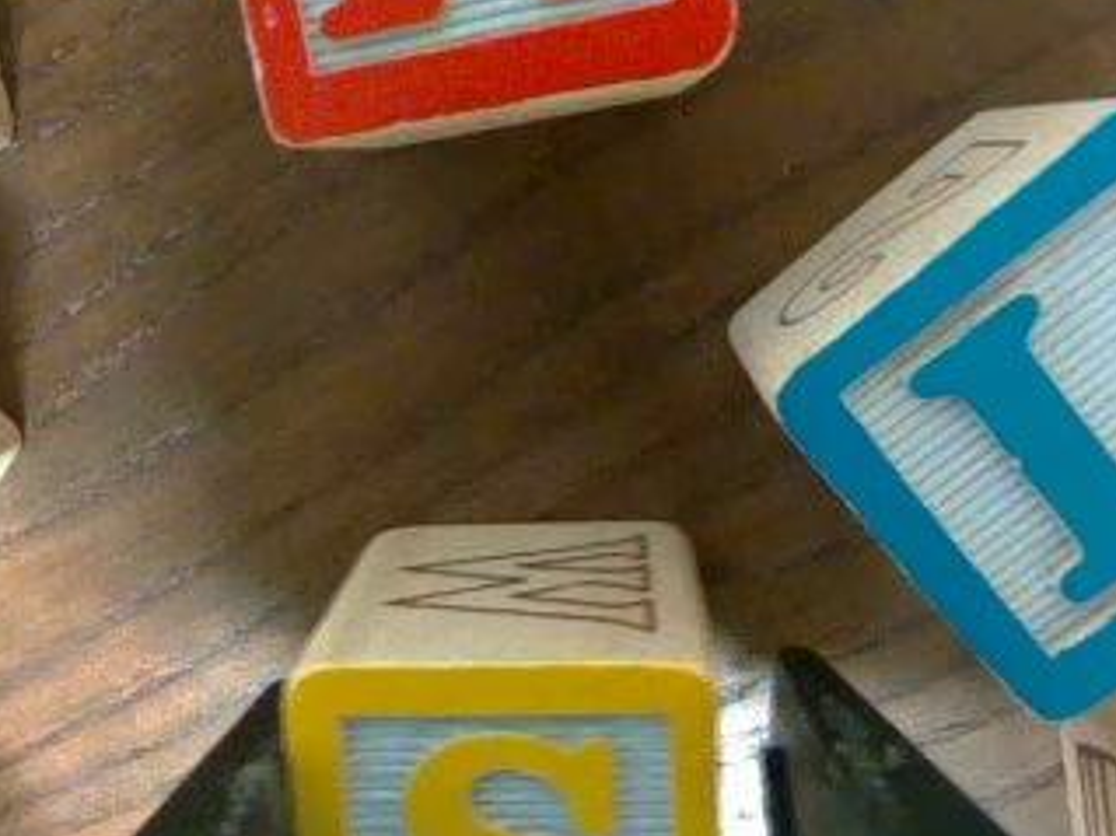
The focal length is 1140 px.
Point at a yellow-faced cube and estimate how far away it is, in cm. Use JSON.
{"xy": [502, 687], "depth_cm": 7.4}
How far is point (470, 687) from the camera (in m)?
0.075
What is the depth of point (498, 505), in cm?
10.7
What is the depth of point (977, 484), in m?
0.072
